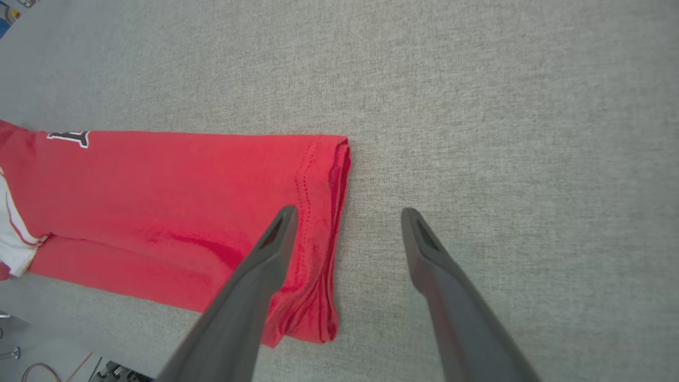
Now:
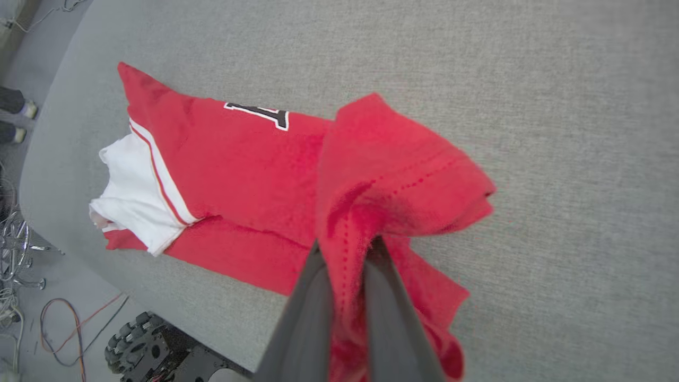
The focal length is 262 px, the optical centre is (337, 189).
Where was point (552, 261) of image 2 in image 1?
[428, 212]
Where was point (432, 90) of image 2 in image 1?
[295, 67]
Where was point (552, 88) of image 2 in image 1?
[402, 39]
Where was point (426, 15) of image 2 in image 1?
out of view
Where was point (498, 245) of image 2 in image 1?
[377, 208]
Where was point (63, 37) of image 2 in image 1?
out of view
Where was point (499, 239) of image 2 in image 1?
[377, 201]
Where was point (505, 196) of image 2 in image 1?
[375, 157]
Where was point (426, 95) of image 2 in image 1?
[290, 73]
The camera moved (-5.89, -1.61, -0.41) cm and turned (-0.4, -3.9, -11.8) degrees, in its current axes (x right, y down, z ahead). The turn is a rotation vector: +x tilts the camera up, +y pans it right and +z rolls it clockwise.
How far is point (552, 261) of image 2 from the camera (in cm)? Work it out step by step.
Same point in image 1: (428, 212)
Lens distortion: small
Corrected for the turn = (428, 212) rotated by (0.4, 3.9, 11.8) degrees = (442, 231)
Disparity in x = 442 - 552 = -110 px
Pixels from centre = 442 - 337 = 105 px
Depth = (focal length * move right - pixels from centre * move ahead) / disparity = (262 * (-5.89) - 105 * (-0.41)) / (-110) = (-1543.18 - (-43.05)) / (-110) = -1500.13 / (-110) = 13.6 cm
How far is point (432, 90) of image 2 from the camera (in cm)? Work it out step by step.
Same point in image 1: (295, 67)
Lens distortion: small
Corrected for the turn = (295, 67) rotated by (0.4, 3.9, 11.8) degrees = (339, 61)
Disparity in x = 339 - 432 = -93 px
Pixels from centre = 339 - 337 = 2 px
Depth = (focal length * move right - pixels from centre * move ahead) / disparity = (262 * (-5.89) - 2 * (-0.41)) / (-93) = (-1543.18 - (-0.82)) / (-93) = -1542.36 / (-93) = 16.6 cm
